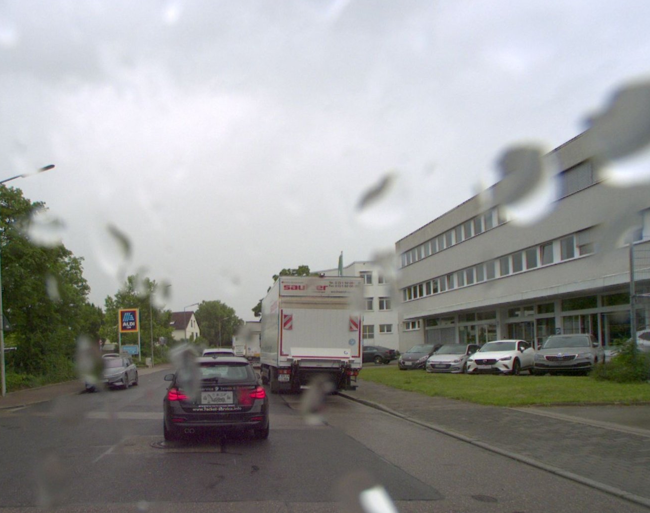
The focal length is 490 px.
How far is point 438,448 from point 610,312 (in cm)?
2610

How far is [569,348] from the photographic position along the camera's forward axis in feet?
64.6

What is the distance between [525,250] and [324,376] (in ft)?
82.7

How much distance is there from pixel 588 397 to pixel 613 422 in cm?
305

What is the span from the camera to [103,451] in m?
6.42

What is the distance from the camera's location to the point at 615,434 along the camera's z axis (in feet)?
28.3

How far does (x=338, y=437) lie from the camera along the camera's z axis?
830 cm

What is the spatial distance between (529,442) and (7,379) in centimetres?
1797

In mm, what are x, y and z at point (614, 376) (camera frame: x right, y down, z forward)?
(8198, 3684, 16434)

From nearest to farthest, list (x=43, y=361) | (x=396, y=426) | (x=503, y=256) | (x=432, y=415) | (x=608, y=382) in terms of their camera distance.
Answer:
(x=396, y=426), (x=432, y=415), (x=608, y=382), (x=43, y=361), (x=503, y=256)

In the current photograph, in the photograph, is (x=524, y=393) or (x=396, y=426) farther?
(x=524, y=393)

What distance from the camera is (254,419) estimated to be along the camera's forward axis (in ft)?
23.4

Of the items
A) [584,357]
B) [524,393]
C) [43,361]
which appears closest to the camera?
[524,393]

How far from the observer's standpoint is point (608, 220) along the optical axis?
3006 cm

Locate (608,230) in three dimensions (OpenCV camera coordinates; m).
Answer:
(13.95, -0.90, 30.17)

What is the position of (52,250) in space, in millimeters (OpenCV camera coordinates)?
(-12011, -483, 19785)

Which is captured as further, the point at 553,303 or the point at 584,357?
the point at 553,303

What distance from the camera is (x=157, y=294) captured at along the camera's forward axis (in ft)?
202

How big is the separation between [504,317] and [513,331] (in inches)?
44.9

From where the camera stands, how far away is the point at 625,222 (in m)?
29.2

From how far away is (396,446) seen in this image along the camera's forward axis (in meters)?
7.69

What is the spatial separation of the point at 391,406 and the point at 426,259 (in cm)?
3833

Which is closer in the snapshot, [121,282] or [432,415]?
[432,415]
